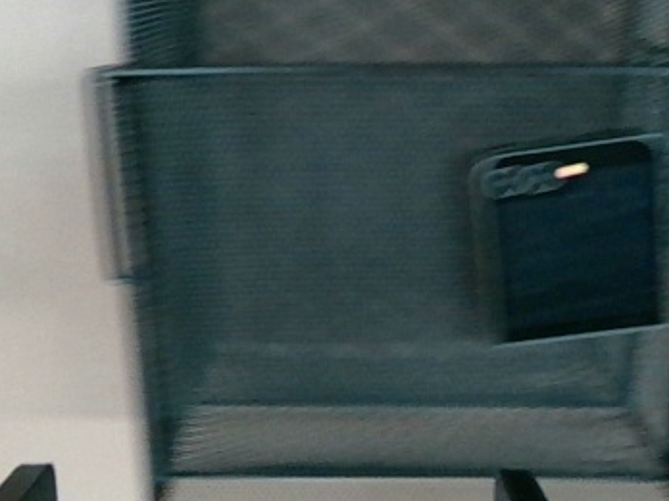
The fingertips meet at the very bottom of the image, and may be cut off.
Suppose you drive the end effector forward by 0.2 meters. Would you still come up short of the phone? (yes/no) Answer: no
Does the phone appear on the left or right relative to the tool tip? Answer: right
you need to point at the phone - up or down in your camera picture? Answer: up
